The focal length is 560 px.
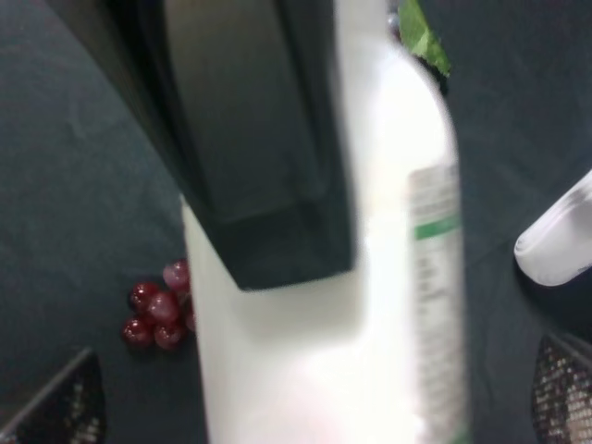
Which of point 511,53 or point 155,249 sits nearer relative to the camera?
point 155,249

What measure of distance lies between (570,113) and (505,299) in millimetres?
143

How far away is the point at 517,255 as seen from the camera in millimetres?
323

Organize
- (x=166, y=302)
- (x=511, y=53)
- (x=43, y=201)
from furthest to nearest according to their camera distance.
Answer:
(x=511, y=53)
(x=43, y=201)
(x=166, y=302)

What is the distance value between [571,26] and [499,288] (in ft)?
0.698

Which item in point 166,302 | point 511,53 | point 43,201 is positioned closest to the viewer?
point 166,302

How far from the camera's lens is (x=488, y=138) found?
1.240 ft

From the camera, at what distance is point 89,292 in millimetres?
337

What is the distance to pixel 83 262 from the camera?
1.129 feet

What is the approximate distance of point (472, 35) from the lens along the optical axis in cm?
41.0

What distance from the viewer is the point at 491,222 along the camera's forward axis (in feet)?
1.164

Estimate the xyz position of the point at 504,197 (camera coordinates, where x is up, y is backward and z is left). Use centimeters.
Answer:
(1.6, -36.1, -13.2)

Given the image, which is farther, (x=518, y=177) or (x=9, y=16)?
(x=9, y=16)

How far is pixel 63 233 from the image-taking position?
1.151ft

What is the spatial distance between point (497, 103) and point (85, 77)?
11.19 inches

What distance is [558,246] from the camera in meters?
0.287

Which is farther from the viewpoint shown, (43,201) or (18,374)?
(43,201)

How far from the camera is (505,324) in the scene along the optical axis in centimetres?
33.1

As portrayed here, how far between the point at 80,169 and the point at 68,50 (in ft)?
0.316

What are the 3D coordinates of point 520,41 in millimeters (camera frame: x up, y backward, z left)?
(131, -409, -160)

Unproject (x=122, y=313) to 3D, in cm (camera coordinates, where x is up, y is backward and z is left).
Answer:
(-5.3, -33.4, 10.3)

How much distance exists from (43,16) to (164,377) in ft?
0.913
